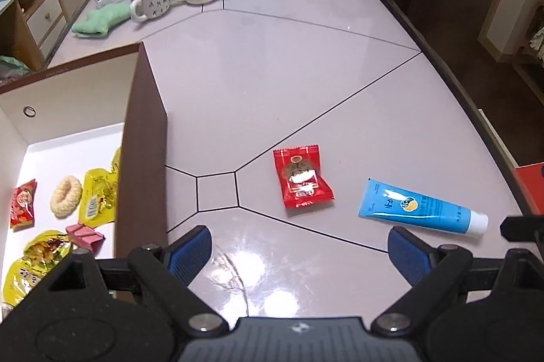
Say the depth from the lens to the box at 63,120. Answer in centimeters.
Approximately 34.8 centimeters

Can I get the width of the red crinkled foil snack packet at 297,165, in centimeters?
Approximately 4.3 centimeters

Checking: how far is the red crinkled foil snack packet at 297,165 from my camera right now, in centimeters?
Approximately 34.7 centimeters

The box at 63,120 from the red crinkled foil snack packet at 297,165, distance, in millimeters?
Approximately 325 millimeters

